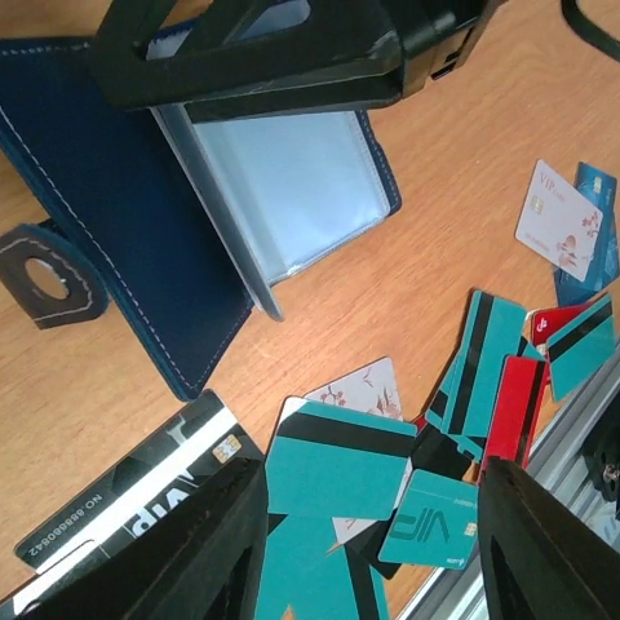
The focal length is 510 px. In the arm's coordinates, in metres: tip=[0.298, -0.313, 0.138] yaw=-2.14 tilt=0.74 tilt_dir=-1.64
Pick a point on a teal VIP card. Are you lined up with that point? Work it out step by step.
Teal VIP card: at (432, 532)
Where the gripper would land if lowered straight down: (169, 360)
Offset right in the image ~ 0.146 m
Offset up in the image ~ -0.125 m
Image right, in the arm's axes = (cos(yaw), sin(yaw)) = (cos(-2.14), sin(-2.14)) = (-0.539, -0.842)
Image up, in the arm's axes = (-sin(yaw), cos(yaw)) = (0.842, -0.539)
Move = offset right * image right + offset up * image up = 0.146 * (-0.539, -0.842) + (-0.125) * (0.842, -0.539) = (-0.184, -0.056) m
Target = tip + move = (0.298, -0.313) + (-0.184, -0.056) = (0.114, -0.369) m
Length of the move = sqrt((-0.184)**2 + (-0.056)**2) = 0.192 m
Lined up (within 0.02 m)? 0.192 >= 0.02, so no
